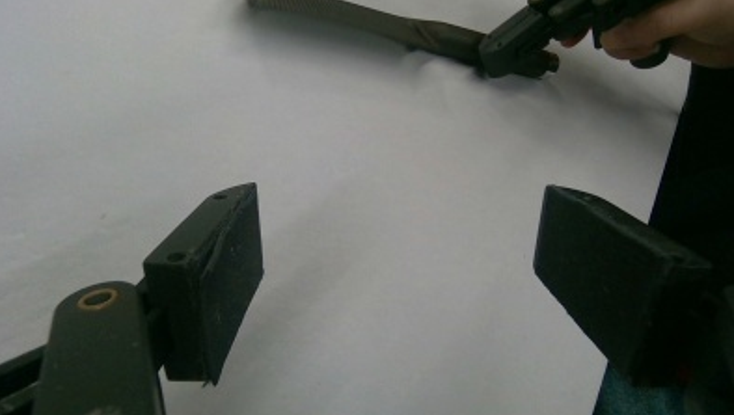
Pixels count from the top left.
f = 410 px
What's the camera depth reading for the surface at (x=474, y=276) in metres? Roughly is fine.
Depth: 0.18 metres.
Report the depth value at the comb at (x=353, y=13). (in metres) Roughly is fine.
Roughly 0.23 metres.
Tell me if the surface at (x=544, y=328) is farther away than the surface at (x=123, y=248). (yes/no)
Yes
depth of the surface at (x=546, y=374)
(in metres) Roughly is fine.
Around 0.17 metres.
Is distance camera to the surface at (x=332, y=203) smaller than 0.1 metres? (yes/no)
No
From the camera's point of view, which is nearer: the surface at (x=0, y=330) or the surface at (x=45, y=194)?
The nearer one is the surface at (x=0, y=330).
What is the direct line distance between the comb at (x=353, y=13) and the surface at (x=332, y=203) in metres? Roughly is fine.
Looks like 0.13 metres.
